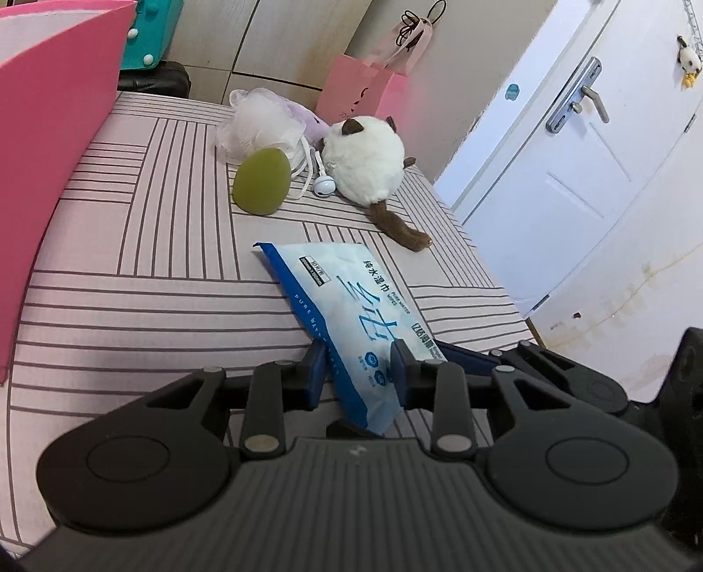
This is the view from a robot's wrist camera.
From the point at (400, 11), how far is the table at (145, 282) in centimeters? Roughly is fine.
Answer:
100
how far the point at (350, 90) from the point at (207, 23)
Use centimeters. Roughly is fine.
Answer:
48
Answer this for the image: the point at (288, 173) closer to the camera than the table at (145, 282)?
Answer:
no
The point at (286, 49) or the point at (207, 23), which one's closer?
Answer:
point at (207, 23)
Calculate the distance from the point at (288, 173) to the point at (373, 247). Use centimeters. Roughly is fine.
Answer:
9
Camera-wise, the point at (400, 11) or the point at (396, 211), which is closer?
Answer:
point at (396, 211)
What's the spatial distance between the point at (286, 49) and the point at (396, 211) in centimeters? Roughly is fine.
Answer:
86
Camera distance of the point at (373, 247) in centimeters? Roughly is fine.
Answer:
26
